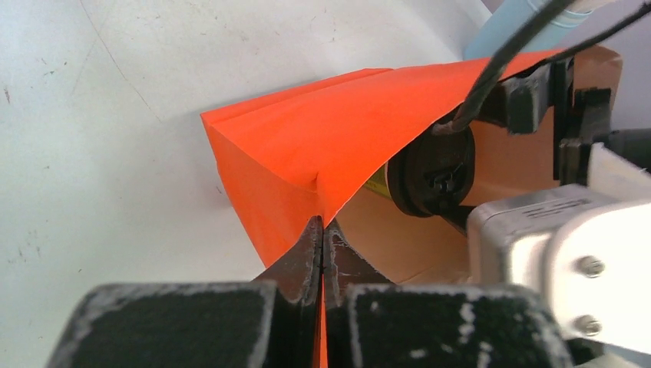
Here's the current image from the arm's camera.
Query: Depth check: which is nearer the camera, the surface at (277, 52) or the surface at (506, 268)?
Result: The surface at (506, 268)
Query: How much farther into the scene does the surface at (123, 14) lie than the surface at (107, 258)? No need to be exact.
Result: 110 mm
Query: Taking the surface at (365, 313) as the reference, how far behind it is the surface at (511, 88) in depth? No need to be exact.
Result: 104 mm
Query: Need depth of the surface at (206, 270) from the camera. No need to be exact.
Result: 347 mm
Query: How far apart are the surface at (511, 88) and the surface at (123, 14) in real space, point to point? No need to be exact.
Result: 497 mm
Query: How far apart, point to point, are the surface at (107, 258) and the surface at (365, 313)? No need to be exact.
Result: 375 mm
